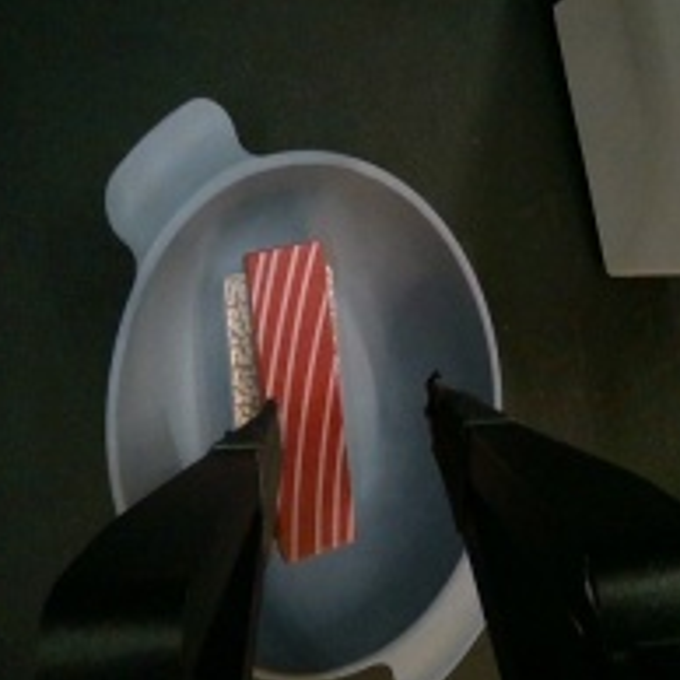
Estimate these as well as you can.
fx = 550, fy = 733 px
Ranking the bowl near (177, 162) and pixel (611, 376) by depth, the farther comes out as pixel (611, 376).
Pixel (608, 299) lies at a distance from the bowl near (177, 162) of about one hundred ninety-two millimetres.
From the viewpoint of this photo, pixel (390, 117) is two hundred twenty-two millimetres away.
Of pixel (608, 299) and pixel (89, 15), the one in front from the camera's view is pixel (89, 15).
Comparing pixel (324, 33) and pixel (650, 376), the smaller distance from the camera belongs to pixel (324, 33).
